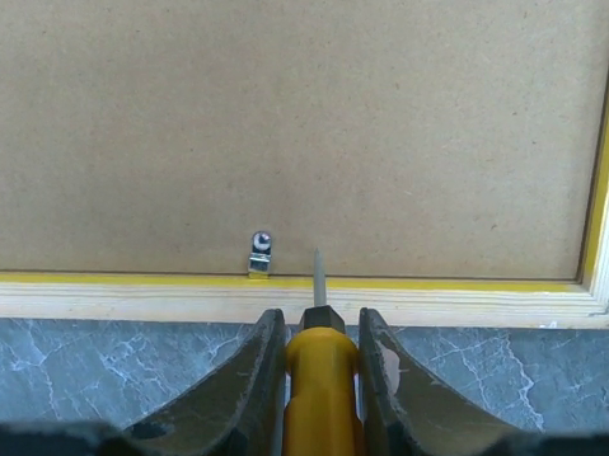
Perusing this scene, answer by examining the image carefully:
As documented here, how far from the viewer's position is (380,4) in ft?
0.59

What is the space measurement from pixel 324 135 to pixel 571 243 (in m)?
0.10

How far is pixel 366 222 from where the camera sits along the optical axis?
0.20m

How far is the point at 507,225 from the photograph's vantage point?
196 mm

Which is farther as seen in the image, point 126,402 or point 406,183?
point 126,402

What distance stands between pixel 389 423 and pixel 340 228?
129 millimetres

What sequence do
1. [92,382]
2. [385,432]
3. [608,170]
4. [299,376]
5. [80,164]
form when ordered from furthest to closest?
[92,382]
[80,164]
[608,170]
[299,376]
[385,432]

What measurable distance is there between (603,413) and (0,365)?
0.870 feet

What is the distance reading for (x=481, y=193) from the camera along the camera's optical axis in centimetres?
19.4

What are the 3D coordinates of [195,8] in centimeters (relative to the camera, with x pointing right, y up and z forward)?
(-3.6, 7.2, 18.5)

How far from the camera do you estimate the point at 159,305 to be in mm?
210

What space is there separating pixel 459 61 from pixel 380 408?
0.435 feet

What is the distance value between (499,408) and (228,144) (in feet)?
0.52

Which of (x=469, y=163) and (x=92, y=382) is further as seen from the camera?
(x=92, y=382)

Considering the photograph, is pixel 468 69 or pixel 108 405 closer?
pixel 468 69

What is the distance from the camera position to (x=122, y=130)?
20.0 cm

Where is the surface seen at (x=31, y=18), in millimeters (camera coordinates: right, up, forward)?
(-92, 71, 192)

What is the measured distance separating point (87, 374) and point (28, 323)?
1.30 inches

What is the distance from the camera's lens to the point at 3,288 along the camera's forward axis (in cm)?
21.5

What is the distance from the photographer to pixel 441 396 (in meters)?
0.09

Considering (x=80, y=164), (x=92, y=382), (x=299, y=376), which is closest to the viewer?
(x=299, y=376)

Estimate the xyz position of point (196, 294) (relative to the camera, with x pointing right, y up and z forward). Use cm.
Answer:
(-4.0, -2.5, 20.8)

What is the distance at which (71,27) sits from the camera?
0.628ft
